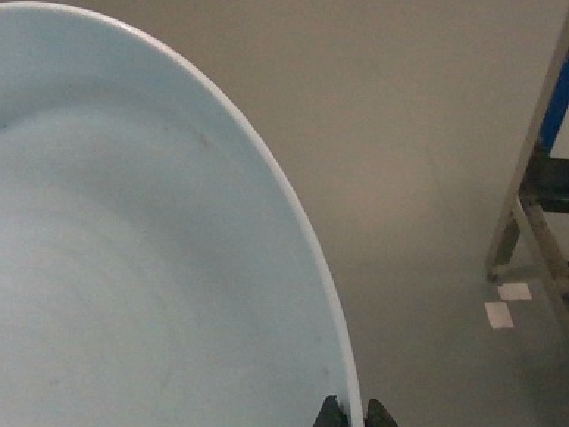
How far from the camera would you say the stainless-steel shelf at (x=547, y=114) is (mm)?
998 millimetres

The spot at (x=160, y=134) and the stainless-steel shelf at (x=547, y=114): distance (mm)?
1000 millimetres

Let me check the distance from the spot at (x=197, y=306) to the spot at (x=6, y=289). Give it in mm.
53 millimetres

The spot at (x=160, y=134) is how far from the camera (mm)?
125 millimetres

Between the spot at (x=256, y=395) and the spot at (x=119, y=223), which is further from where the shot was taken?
The spot at (x=119, y=223)

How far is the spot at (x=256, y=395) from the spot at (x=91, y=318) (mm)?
44 millimetres

